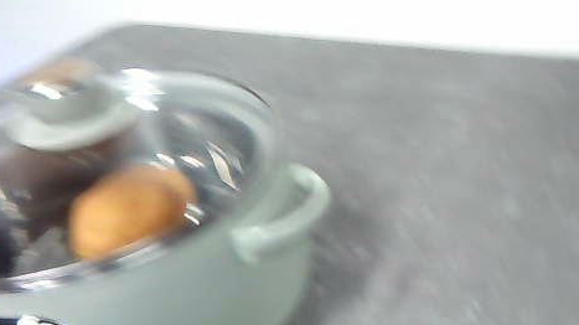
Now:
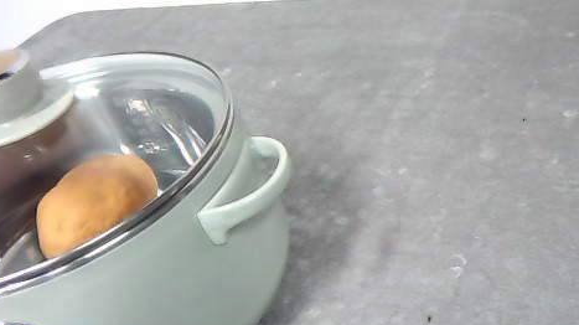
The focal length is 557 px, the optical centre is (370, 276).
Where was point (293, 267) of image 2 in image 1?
[310, 293]
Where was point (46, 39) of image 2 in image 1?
[99, 49]
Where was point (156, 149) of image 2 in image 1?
[197, 164]
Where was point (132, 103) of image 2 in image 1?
[182, 120]
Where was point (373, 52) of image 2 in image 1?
[410, 98]
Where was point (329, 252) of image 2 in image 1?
[346, 282]
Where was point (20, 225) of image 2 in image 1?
[56, 222]
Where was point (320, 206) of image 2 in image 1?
[343, 237]
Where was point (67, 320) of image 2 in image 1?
[94, 317]
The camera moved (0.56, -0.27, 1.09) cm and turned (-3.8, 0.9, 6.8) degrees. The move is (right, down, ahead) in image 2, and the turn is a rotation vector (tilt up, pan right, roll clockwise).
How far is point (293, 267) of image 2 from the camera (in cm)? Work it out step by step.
Same point in image 1: (310, 293)
Lens distortion: small
With the camera's turn undone = (310, 293) rotated by (3.8, -0.9, -6.8) degrees = (301, 264)
Shift in x = 301 - 293 = 8 px, too small to triangulate
Estimated depth ≈ 43.8 cm
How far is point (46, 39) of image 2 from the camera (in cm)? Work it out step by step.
Same point in image 1: (99, 49)
Lens distortion: small
With the camera's turn undone = (99, 49) rotated by (3.8, -0.9, -6.8) degrees = (52, 39)
Shift in x = 52 - 46 = 6 px, too small to triangulate
Estimated depth ≈ 88.2 cm
